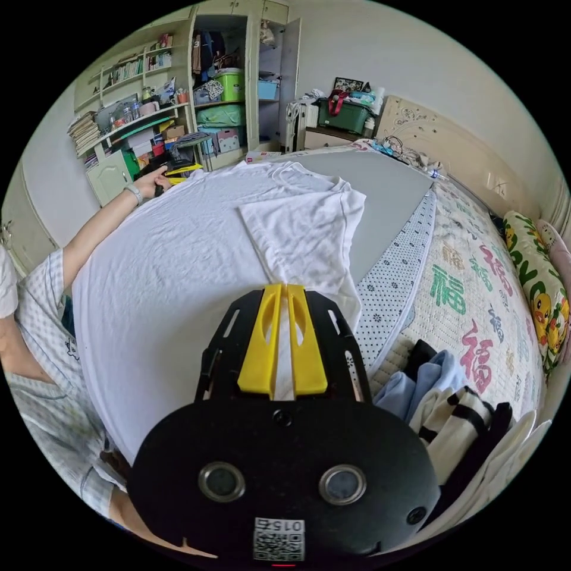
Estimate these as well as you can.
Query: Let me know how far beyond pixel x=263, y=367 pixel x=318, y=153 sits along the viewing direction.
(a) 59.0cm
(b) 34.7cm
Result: a
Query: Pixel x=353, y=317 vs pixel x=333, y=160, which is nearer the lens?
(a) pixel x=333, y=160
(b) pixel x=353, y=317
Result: b
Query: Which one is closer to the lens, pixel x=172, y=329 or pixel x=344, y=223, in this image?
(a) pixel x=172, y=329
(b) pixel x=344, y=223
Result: a
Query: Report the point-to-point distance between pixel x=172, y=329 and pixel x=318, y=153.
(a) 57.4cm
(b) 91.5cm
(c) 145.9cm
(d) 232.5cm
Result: b
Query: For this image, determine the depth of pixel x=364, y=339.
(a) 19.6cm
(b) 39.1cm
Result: a
